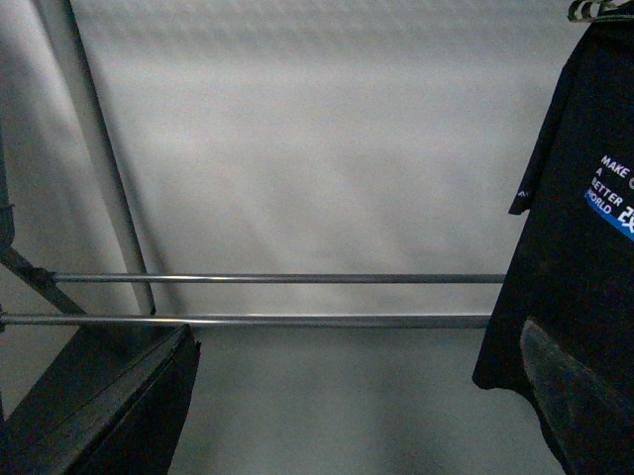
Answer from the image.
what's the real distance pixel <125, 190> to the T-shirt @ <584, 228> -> 1165 millimeters.
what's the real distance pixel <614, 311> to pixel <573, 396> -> 626 millimeters.
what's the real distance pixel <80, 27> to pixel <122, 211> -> 539 millimeters.
